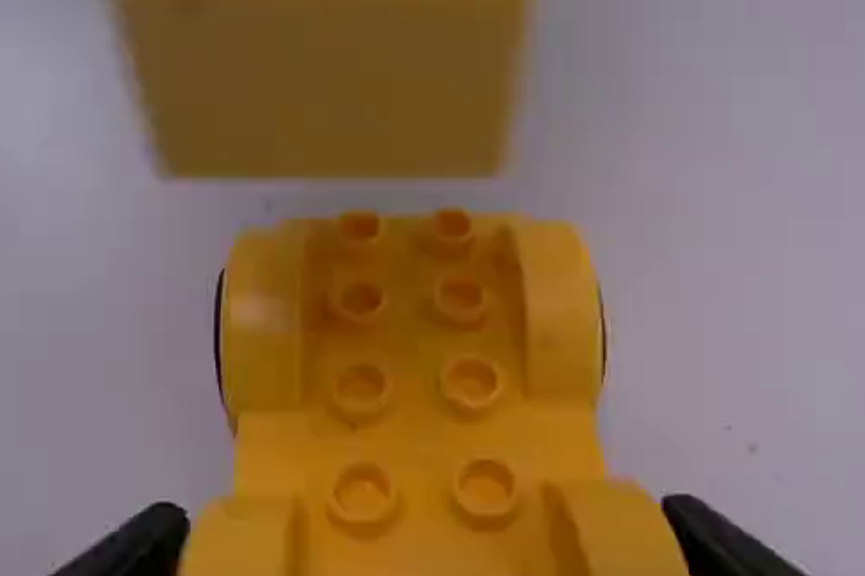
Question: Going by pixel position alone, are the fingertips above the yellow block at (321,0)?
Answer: no

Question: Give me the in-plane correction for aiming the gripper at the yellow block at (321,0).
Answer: left by 8 mm / up by 69 mm

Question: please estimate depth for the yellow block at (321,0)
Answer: 54 mm

